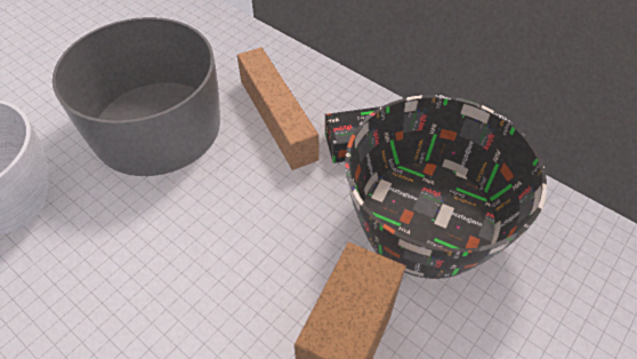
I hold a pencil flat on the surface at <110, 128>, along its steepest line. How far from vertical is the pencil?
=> approx. 0 deg
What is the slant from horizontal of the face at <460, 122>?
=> approx. 79 deg
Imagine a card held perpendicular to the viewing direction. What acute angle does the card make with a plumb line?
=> approx. 53 deg
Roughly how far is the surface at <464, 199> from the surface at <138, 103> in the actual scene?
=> approx. 12 inches
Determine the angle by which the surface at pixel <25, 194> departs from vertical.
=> approx. 10 deg
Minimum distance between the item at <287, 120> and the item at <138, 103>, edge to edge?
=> approx. 1 inch
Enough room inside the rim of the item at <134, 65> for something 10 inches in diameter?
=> no
